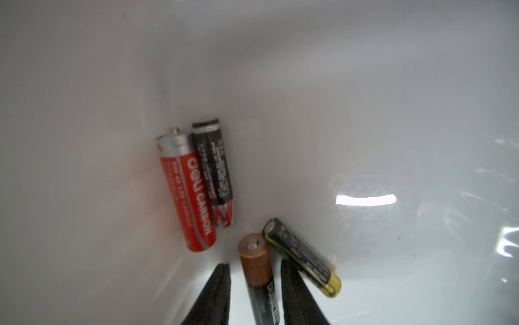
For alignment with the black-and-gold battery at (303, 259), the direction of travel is right.
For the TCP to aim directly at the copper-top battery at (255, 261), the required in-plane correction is 0.0 in left and 0.8 in up.
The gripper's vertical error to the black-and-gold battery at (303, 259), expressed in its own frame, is 0.8 in up.
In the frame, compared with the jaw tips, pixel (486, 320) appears lower.
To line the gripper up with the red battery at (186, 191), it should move 1.1 in left and 1.9 in up.
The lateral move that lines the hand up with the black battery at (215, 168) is 0.6 in left.
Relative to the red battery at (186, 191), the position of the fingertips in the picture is lower.
